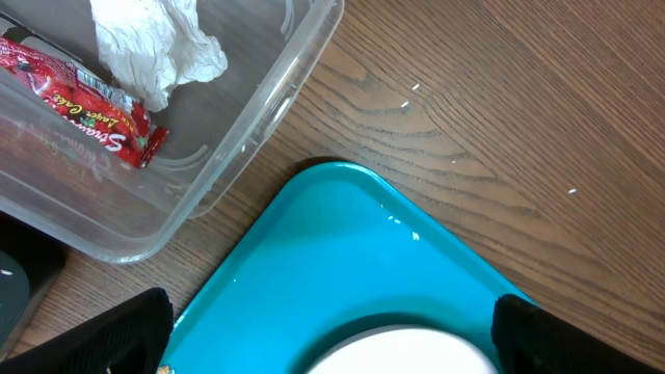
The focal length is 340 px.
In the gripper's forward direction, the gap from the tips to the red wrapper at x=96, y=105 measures 12.1cm.
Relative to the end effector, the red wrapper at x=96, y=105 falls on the left.
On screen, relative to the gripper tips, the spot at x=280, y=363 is lower.
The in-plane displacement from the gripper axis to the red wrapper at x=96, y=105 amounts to 13.5cm left and 3.1cm up.
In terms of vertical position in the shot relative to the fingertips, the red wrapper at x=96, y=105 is further up.
